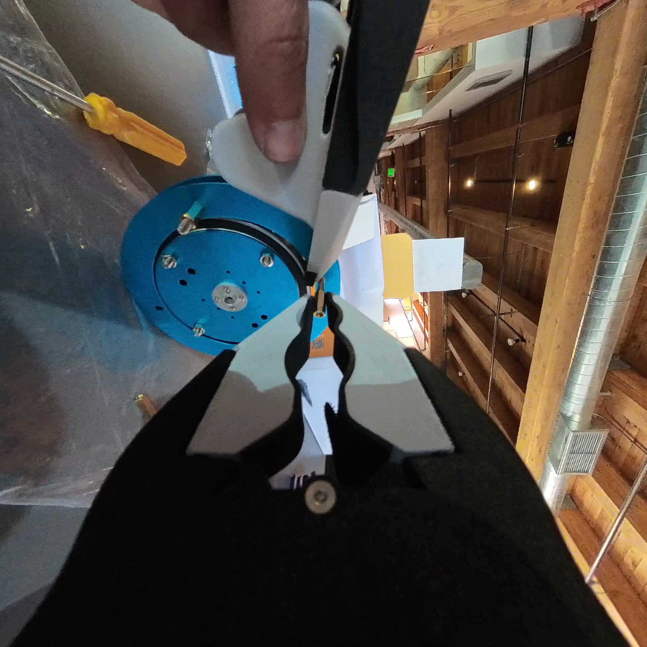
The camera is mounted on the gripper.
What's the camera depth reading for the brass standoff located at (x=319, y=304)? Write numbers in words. Fourteen centimetres
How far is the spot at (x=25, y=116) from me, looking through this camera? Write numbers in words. Twelve centimetres
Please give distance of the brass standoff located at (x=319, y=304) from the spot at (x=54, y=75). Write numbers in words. Seventeen centimetres
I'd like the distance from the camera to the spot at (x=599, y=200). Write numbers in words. Two hundred twenty-six centimetres
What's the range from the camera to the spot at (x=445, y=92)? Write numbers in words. Three hundred ninety-nine centimetres
